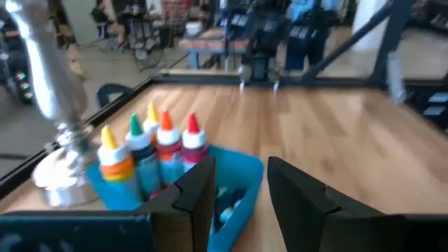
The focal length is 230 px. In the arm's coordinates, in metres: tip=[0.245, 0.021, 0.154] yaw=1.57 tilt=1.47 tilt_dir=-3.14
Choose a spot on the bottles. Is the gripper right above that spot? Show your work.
Bottles: pixel (151, 151)
Spot straight below the gripper: below the image
Gap right in the image ≈ -0.108 m
Gap up in the image ≈ 0.155 m
Image right, in the arm's axes = (cos(yaw), sin(yaw)) = (cos(1.57), sin(1.57)) = (0.001, 1.000)
Image up, in the arm's axes = (-sin(yaw), cos(yaw)) = (-1.000, 0.001)
Move = gap right × image right + gap up × image up = -0.108 × (0.001, 1.000) + 0.155 × (-1.000, 0.001) = (-0.155, -0.108) m
Target = tip + move = (0.245, 0.021) + (-0.155, -0.108) = (0.090, -0.087) m
Length of the move = √((-0.155)² + (-0.108)²) = 0.189 m
Lined up (within 0.02 m)? 0.189 ≥ 0.02, so no
